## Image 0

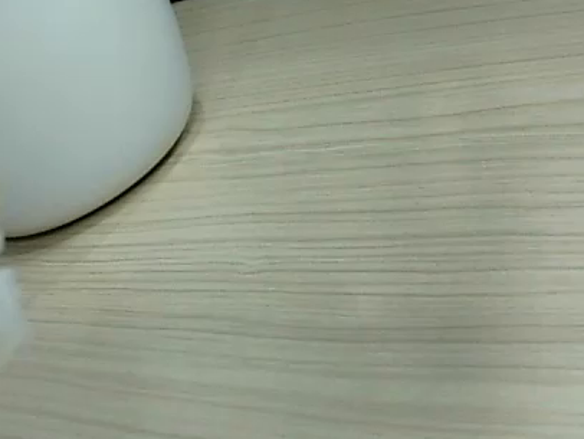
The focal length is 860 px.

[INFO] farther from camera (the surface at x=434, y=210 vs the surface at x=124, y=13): The surface at x=124, y=13.
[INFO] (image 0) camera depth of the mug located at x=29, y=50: 177 millimetres.
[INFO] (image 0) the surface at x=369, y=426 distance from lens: 122 millimetres.
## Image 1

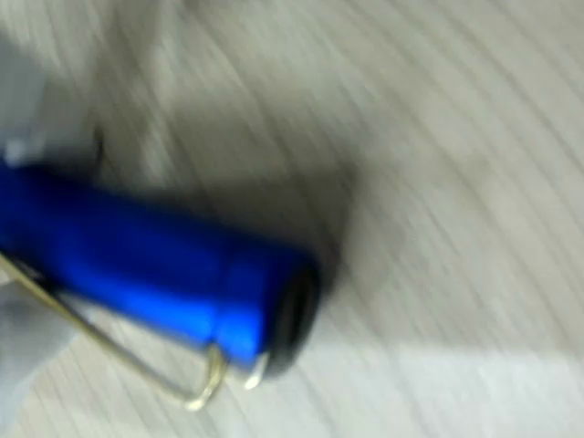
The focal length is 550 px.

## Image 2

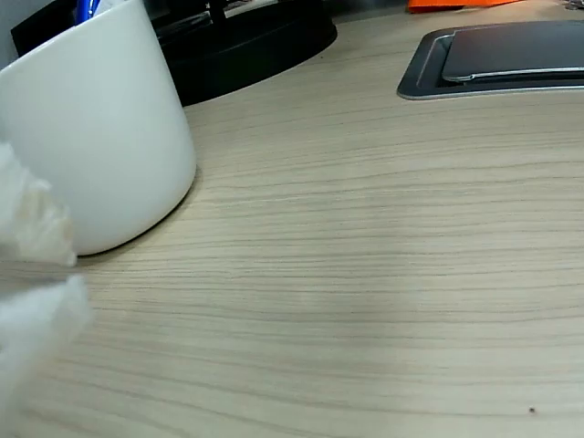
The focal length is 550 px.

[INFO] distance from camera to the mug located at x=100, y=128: 172 millimetres.
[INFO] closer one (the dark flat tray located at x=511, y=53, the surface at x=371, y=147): The surface at x=371, y=147.
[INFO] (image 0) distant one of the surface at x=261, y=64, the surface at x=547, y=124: The surface at x=261, y=64.
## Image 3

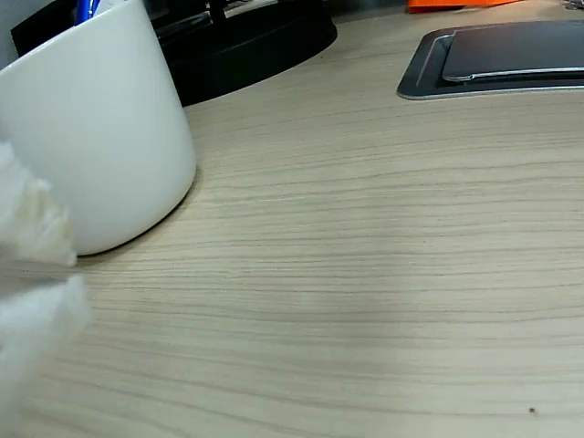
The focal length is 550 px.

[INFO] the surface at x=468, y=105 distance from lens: 213 millimetres.
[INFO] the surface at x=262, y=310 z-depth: 146 millimetres.
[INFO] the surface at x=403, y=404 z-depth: 106 millimetres.
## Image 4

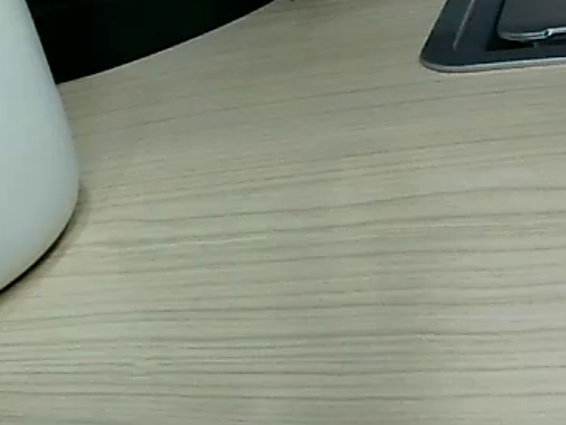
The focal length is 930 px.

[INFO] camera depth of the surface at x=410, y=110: 224 millimetres.
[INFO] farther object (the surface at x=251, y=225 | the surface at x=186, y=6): The surface at x=186, y=6.
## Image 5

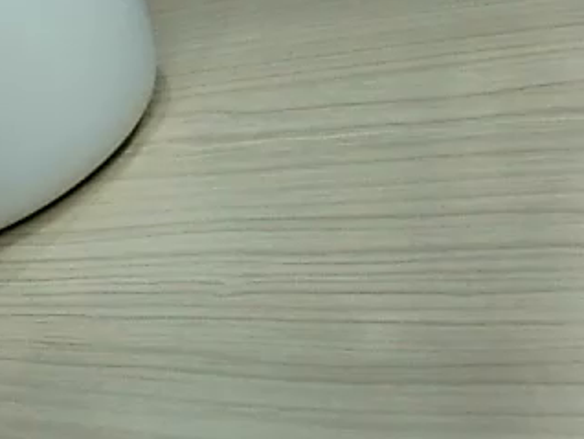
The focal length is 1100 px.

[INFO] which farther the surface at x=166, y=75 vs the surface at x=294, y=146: The surface at x=166, y=75.
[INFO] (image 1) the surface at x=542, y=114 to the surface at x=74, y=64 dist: 57 millimetres.
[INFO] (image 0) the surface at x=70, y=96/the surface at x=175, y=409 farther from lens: The surface at x=70, y=96.
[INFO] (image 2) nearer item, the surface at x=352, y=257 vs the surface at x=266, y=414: The surface at x=266, y=414.
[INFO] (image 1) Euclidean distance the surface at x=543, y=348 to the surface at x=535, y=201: 12 millimetres.
